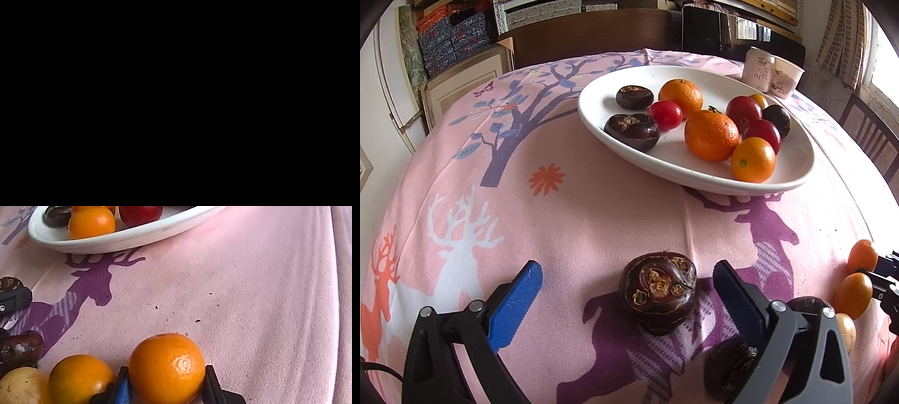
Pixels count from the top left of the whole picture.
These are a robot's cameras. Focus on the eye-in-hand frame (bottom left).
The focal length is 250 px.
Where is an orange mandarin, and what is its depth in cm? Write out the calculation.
Pixel: (167, 370)
Opposite edges: (131, 383), (204, 360)
Apparent span = √((204 − 131)² + (383 − 360)²) = 77 px
Physical span ≈ 3.4 cm
Depth = focal length × physical span ÷ apparent span = 250 × 3.4 ÷ 77 = 11.0 cm
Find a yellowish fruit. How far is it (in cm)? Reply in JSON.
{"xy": [25, 399], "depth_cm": 11.1}
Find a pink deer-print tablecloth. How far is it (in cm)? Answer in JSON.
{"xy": [308, 286], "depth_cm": 14.6}
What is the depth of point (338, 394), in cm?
10.0
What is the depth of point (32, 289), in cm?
21.9
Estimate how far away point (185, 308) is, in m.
0.16
